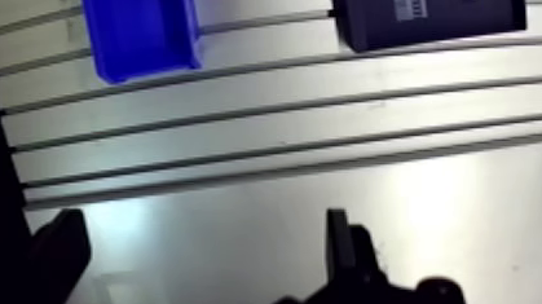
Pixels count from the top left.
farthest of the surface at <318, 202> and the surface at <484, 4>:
surface at <318, 202>
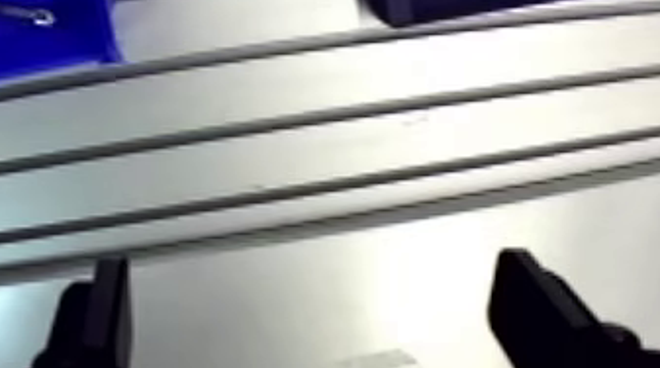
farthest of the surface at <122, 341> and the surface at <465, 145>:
surface at <465, 145>
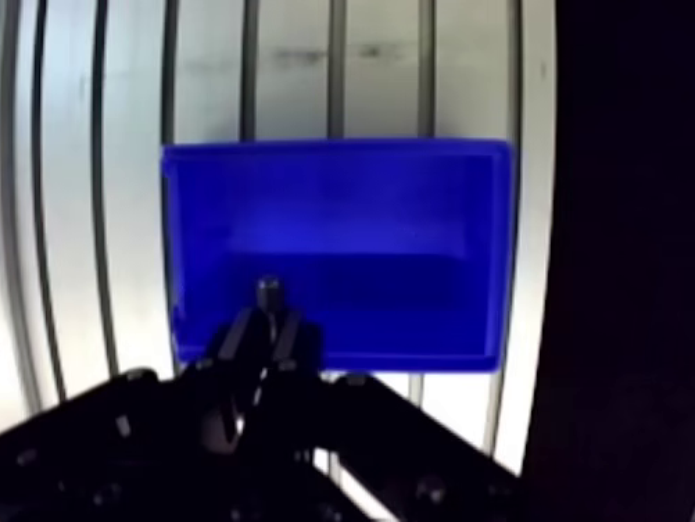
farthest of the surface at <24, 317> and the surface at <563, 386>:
surface at <563, 386>
